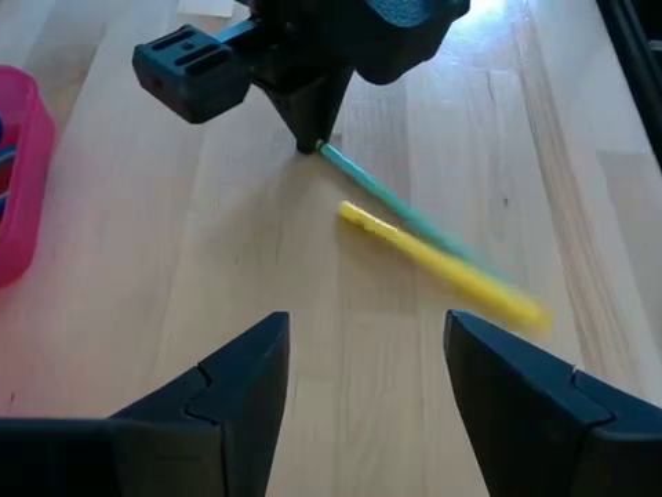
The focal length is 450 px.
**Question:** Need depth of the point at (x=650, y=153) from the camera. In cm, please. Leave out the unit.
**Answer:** 34.0

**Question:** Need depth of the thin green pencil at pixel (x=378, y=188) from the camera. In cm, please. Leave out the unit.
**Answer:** 29.2

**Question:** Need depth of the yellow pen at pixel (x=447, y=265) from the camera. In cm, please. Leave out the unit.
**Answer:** 27.3

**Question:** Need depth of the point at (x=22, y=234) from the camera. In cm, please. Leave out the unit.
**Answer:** 23.4

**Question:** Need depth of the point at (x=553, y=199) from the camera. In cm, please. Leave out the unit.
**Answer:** 30.9

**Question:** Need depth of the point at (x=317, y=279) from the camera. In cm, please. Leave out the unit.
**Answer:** 26.3

